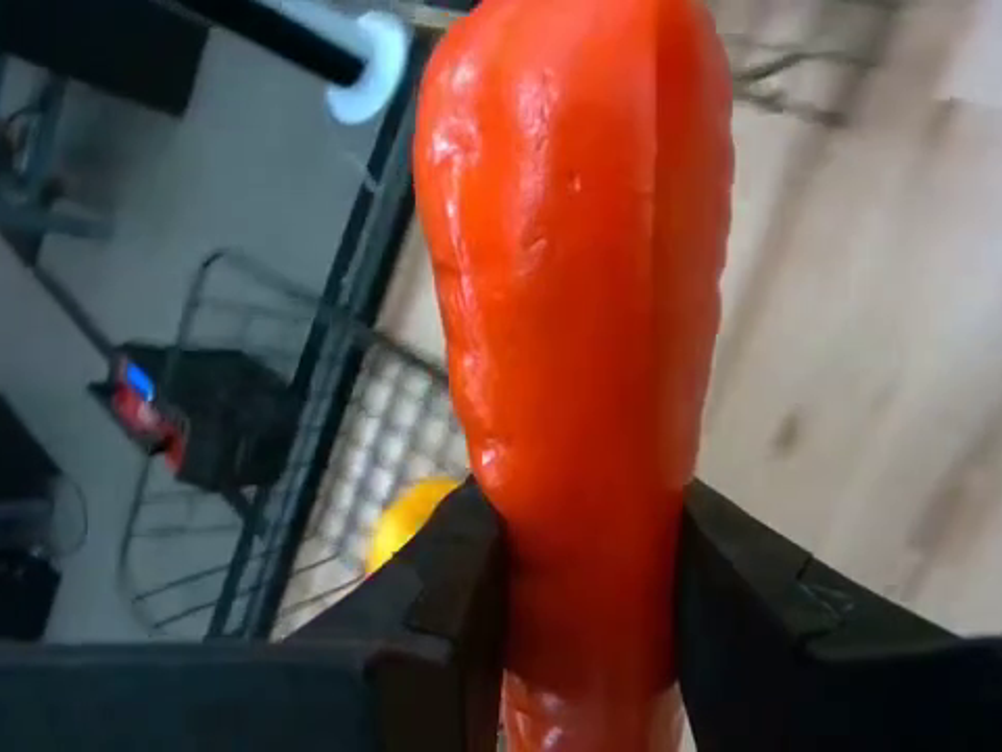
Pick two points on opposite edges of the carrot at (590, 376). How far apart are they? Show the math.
True span ≈ 3.2 cm
Endpoints: (451, 376), (708, 376)
Span in pixels = 708 - 451 = 257 px
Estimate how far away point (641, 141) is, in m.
0.069
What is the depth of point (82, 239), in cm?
280.4
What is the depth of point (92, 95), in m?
2.812
